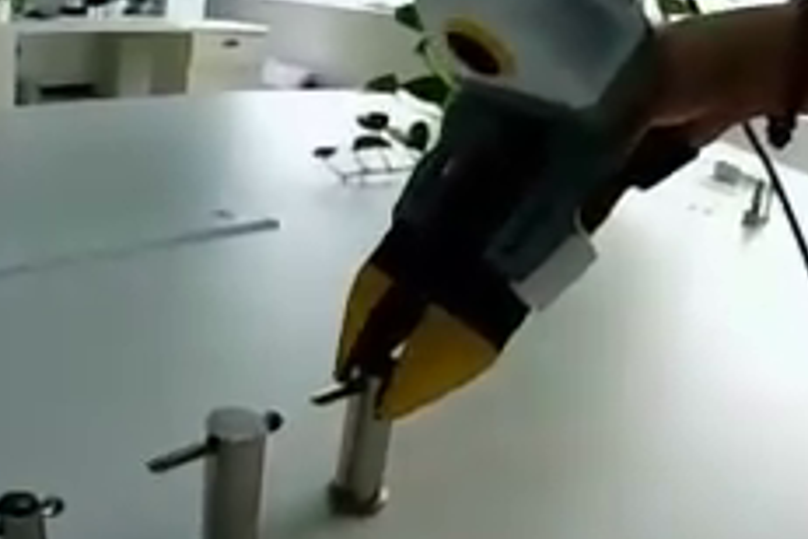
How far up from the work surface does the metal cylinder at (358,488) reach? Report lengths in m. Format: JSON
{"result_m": 0.048}
